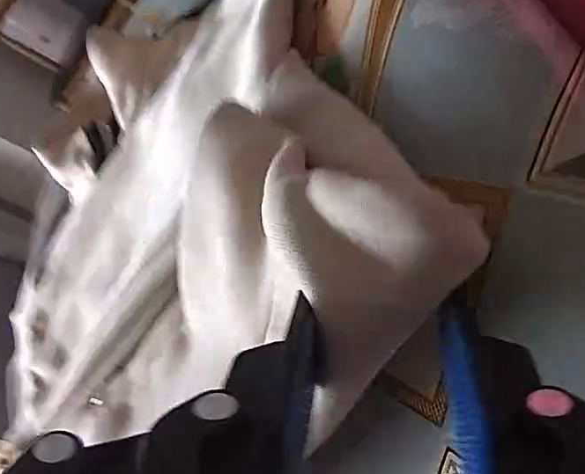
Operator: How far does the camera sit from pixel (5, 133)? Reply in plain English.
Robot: Close to 171.4cm.
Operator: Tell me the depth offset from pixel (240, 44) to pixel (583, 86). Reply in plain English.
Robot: Close to -15.1cm.
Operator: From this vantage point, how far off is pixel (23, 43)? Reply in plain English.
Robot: It's roughly 169.5cm from the lens.
